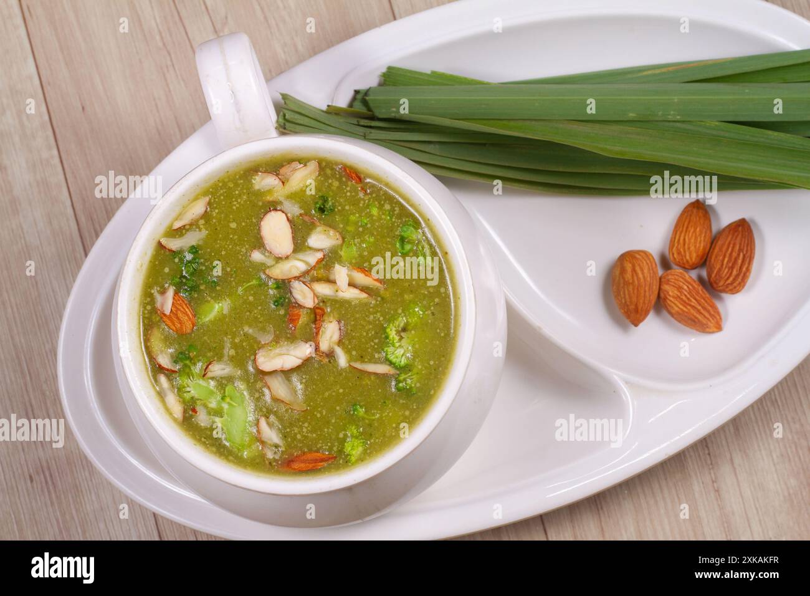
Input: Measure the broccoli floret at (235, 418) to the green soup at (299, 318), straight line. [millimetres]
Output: 32 mm.
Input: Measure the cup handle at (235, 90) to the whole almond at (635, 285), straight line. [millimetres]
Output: 140 mm.
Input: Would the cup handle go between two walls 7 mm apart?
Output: No.
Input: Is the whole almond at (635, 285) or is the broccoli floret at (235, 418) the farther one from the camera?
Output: The whole almond.
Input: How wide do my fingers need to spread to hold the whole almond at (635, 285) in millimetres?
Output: 15 mm.
